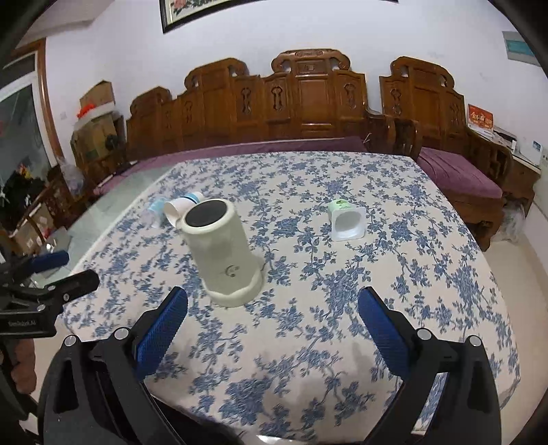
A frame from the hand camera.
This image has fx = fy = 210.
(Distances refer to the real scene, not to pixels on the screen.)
Can you estimate how far the spot at pixel (188, 81) is from the spot at pixel (209, 334)? Use a full sentence.
=> The vector from the spot at pixel (209, 334) to the spot at pixel (188, 81) has a length of 1753 millimeters.
distance from the spot at pixel (398, 345) to the spot at pixel (315, 272)? Use a full sentence.
=> Taking depth into account, the spot at pixel (398, 345) and the spot at pixel (315, 272) are 253 millimeters apart.
Does the camera see the spot at pixel (349, 200) from a shorter distance than the spot at pixel (315, 272)?
=> Nope
Which object has the greater depth, the spot at pixel (406, 124) or the spot at pixel (209, 334)? Use a full sentence.
=> Seen from the camera, of the spot at pixel (406, 124) and the spot at pixel (209, 334) the further one is the spot at pixel (406, 124).
Identify whichever of the spot at pixel (398, 345) and the spot at pixel (186, 262) lies farther from the camera. Use a full sentence.
=> Between the spot at pixel (186, 262) and the spot at pixel (398, 345), the one that lies farther from the camera is the spot at pixel (186, 262).
Along the viewing direction, how far away is the spot at pixel (188, 81)? Use a full sentence.
=> The distance between the camera and the spot at pixel (188, 81) comes out to 1257 millimeters.
